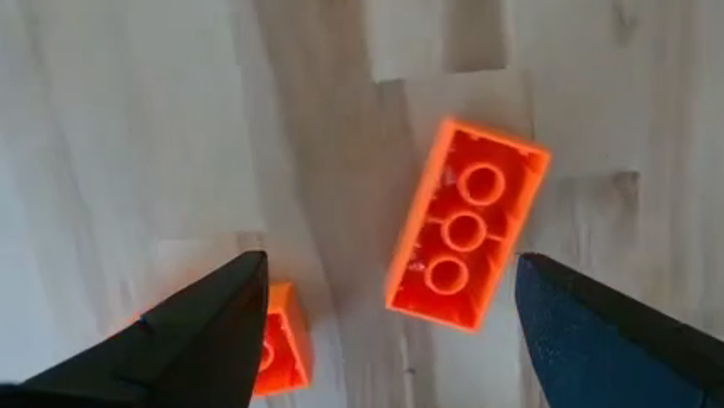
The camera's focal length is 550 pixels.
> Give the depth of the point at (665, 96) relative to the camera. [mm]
Its depth is about 181 millimeters.
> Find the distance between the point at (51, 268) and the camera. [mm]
It's 201 millimeters away.
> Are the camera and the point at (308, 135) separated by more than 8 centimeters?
yes
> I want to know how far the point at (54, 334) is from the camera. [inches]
Somewhere near 8.2 inches.
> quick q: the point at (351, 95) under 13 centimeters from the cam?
no
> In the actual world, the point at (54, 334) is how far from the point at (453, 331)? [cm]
I get 15.4 centimeters.
